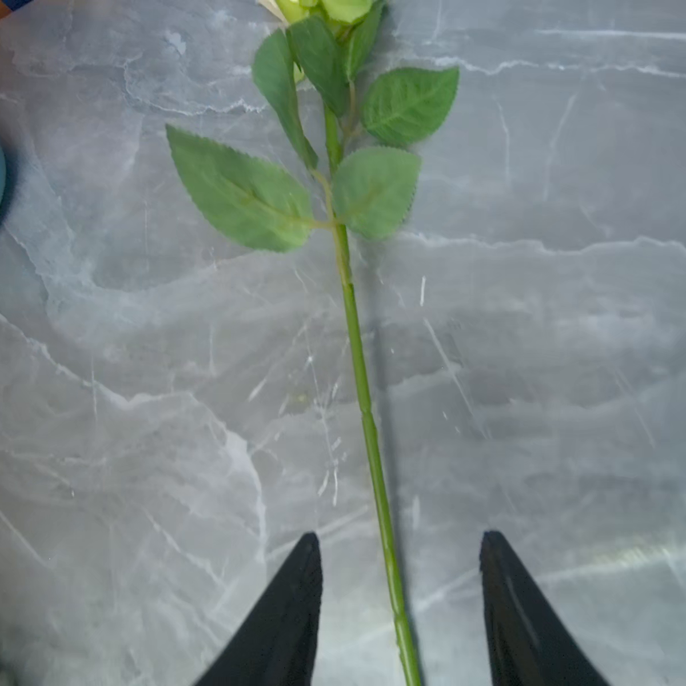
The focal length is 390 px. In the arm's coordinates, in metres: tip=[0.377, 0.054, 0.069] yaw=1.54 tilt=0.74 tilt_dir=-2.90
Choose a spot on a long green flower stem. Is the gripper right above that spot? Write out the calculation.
Long green flower stem: at (404, 637)
Spot straight below the gripper: (431, 507)
Gap right in the picture ≈ -0.011 m
Gap up in the picture ≈ -0.041 m
Picture right, in the arm's axes = (cos(yaw), sin(yaw)) = (cos(1.54), sin(1.54)) = (0.031, 1.000)
Picture up, in the arm's axes = (-sin(yaw), cos(yaw)) = (-1.000, 0.031)
Move = gap right * picture right + gap up * picture up = -0.011 * (0.031, 1.000) + (-0.041) * (-1.000, 0.031) = (0.041, -0.012) m
Goal = tip + move = (0.377, 0.054) + (0.041, -0.012) = (0.418, 0.042) m
Length of the move = sqrt(0.041^2 + (-0.012)^2) = 0.043 m
Lined up (within 0.02 m)? 0.043 >= 0.02, so no
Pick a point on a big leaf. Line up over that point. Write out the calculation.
Big leaf: at (248, 196)
Spot straight below the gripper: (431, 507)
Gap right in the picture ≈ -0.058 m
Gap up in the picture ≈ 0.105 m
Picture right, in the arm's axes = (cos(yaw), sin(yaw)) = (cos(1.54), sin(1.54)) = (0.031, 1.000)
Picture up, in the arm's axes = (-sin(yaw), cos(yaw)) = (-1.000, 0.031)
Move = gap right * picture right + gap up * picture up = -0.058 * (0.031, 1.000) + 0.105 * (-1.000, 0.031) = (-0.107, -0.055) m
Goal = tip + move = (0.377, 0.054) + (-0.107, -0.055) = (0.270, -0.001) m
Length of the move = sqrt((-0.107)^2 + (-0.055)^2) = 0.120 m
Already lined up (within 0.02 m)? 0.120 >= 0.02, so no
